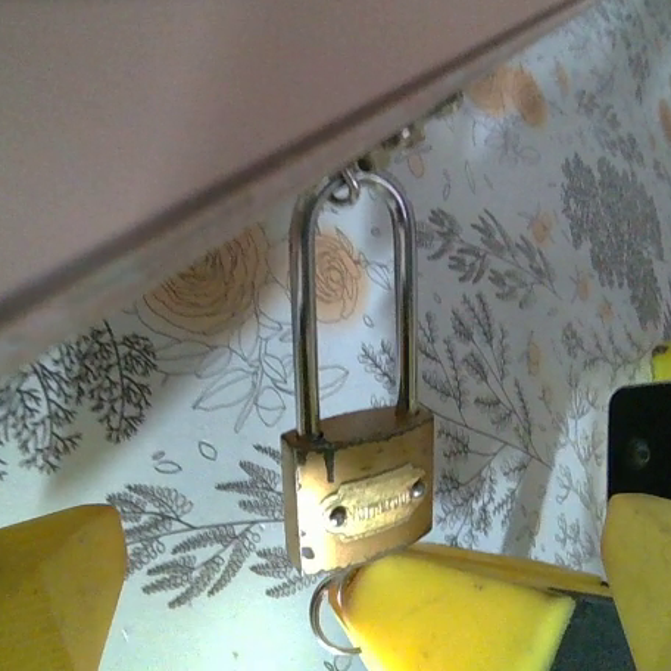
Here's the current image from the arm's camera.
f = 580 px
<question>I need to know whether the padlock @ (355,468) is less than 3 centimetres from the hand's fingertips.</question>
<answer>Yep.</answer>
